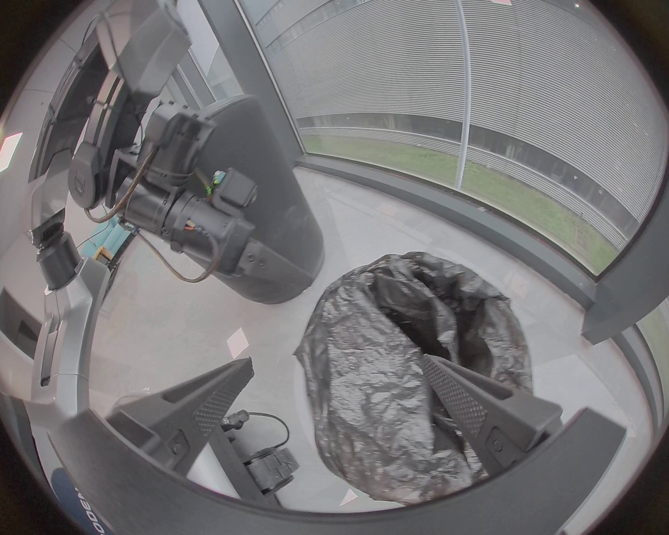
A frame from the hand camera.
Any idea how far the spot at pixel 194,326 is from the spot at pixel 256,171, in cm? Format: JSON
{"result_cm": 61.2}
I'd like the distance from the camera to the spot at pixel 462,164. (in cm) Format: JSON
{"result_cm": 39.9}
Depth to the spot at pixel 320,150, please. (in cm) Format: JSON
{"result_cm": 87.4}
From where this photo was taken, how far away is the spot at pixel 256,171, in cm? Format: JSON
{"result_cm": 25.8}
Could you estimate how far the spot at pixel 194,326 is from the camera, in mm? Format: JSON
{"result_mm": 544}
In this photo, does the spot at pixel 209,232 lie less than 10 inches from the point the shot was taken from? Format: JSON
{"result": true}
